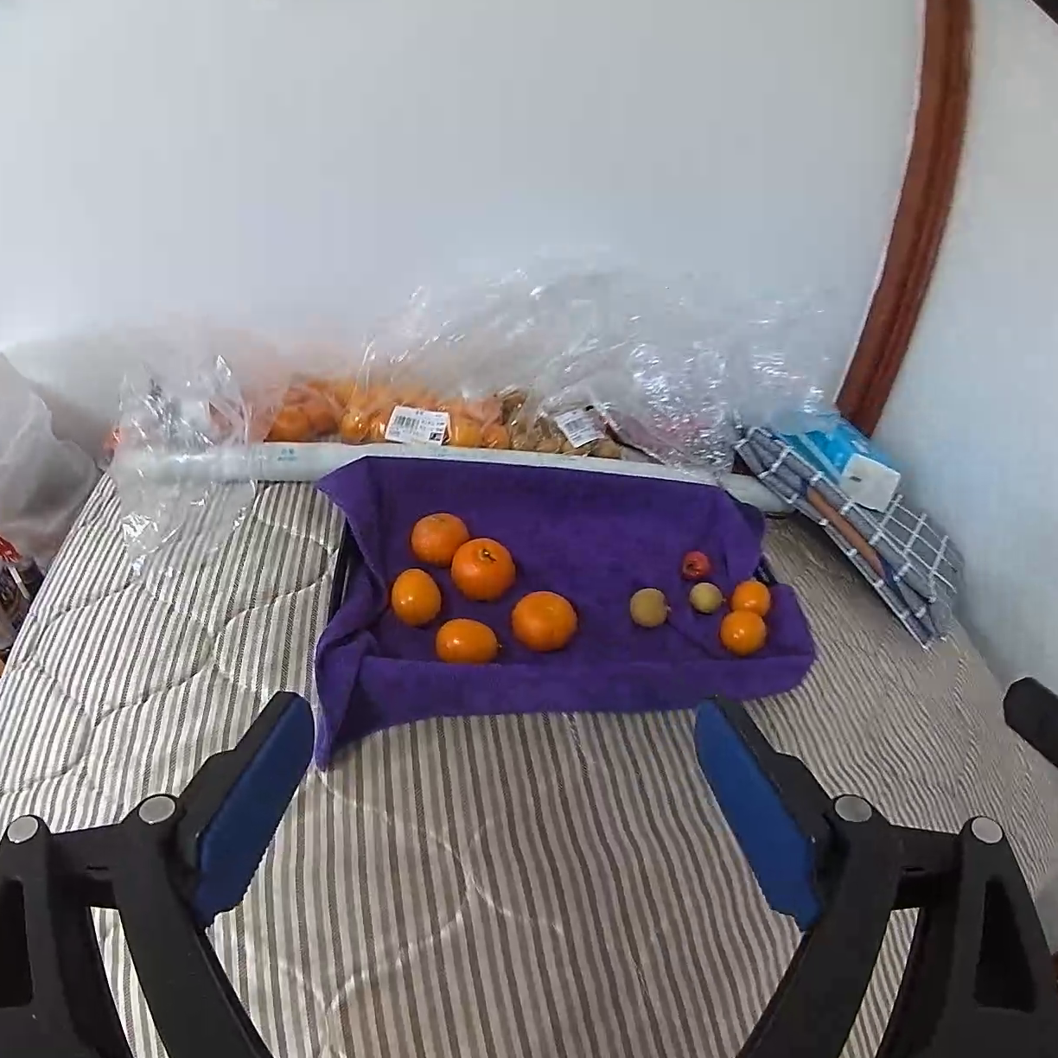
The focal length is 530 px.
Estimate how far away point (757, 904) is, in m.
0.225
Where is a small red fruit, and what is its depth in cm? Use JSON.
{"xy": [693, 564], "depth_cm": 40.8}
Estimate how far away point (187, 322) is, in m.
0.458
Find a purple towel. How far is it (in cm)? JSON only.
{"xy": [588, 537], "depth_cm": 43.1}
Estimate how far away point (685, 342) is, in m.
0.472
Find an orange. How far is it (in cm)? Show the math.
Pixel: (544, 619)
Opposite edges: (511, 621), (576, 621)
Size in pixels = 576 − 511 = 65 px
Physical size ≈ 4.1 cm
Depth = focal length × physical size ÷ size in pixels = 530 × 4.1 ÷ 65 = 33.4 cm
